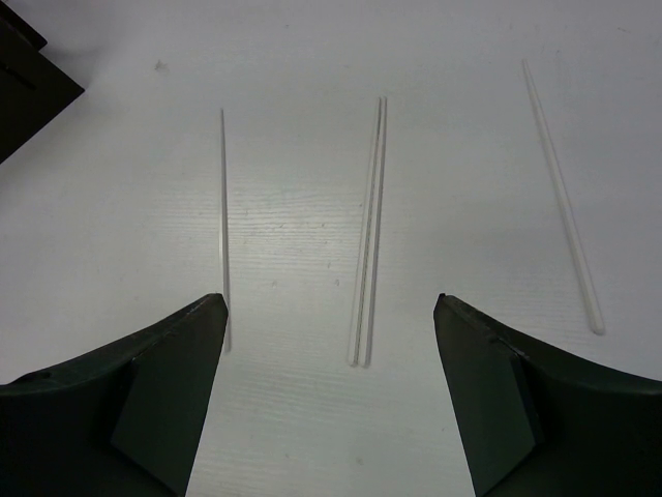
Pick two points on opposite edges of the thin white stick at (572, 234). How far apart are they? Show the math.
True size ≈ 22.7 cm
Edge pixels: (527, 62), (599, 334)
Size in the image = sqrt((599 - 527)^2 + (334 - 62)^2) = 281 px
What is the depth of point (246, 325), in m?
0.332
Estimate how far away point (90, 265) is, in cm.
37.8
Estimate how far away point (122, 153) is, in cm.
40.6
